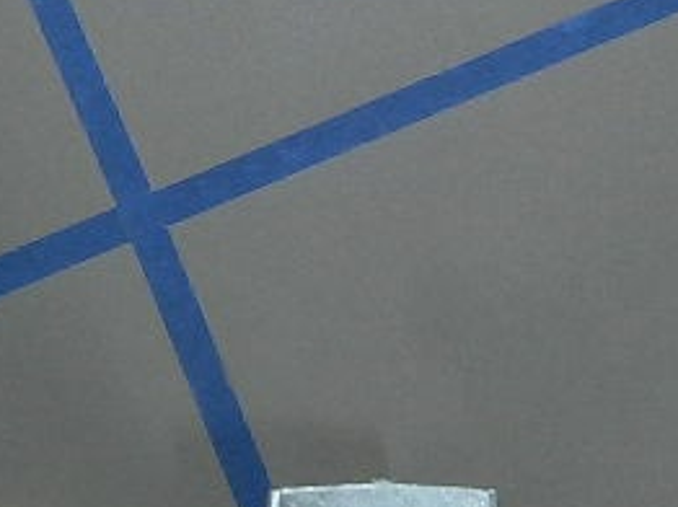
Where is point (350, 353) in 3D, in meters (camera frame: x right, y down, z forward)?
(0.003, 0.025, 0.305)

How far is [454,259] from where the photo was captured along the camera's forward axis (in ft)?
1.010

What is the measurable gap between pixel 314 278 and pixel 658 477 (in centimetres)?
10.0

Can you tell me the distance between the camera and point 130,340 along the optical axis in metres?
0.305

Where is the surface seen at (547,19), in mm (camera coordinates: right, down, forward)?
(56, -63, 317)

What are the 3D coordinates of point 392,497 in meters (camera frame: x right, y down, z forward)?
(0.011, 0.050, 0.246)

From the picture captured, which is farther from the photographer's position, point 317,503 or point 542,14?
point 542,14

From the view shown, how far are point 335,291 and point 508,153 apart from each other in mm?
58

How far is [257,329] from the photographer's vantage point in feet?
1.002

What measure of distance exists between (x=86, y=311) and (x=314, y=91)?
0.269 ft

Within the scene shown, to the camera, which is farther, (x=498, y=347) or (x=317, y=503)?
(x=498, y=347)

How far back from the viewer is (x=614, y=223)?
30.9 centimetres

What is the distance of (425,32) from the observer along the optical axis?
1.037ft

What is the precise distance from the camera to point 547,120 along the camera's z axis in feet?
1.026

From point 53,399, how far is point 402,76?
12.3 centimetres

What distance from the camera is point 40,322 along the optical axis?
0.306 metres

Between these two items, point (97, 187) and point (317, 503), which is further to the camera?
point (97, 187)

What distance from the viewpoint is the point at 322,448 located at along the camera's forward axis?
302mm

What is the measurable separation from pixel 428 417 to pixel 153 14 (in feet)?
0.421

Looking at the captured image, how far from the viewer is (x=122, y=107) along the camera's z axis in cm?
31.3

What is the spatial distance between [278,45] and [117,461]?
115mm
